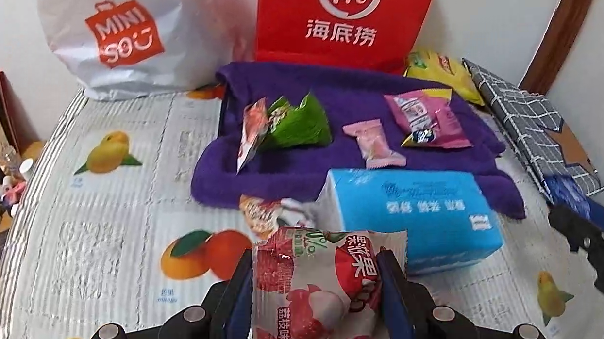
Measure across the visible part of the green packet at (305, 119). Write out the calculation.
True size ≈ 6.0 cm
Endpoints: (269, 122), (326, 118)
Apparent size = √((326 - 269)² + (122 - 118)²) = 57 px
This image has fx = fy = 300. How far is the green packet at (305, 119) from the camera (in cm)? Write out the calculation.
Distance from the camera = focal length × true size / apparent size = 300 × 6.0 / 57 = 31.6 cm
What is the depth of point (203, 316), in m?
0.07
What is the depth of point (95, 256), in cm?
20.6
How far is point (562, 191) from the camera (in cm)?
34.9
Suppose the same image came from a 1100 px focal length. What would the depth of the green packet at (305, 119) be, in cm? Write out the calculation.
Distance from the camera = focal length × true size / apparent size = 1100 × 6.0 / 57 = 115.8 cm
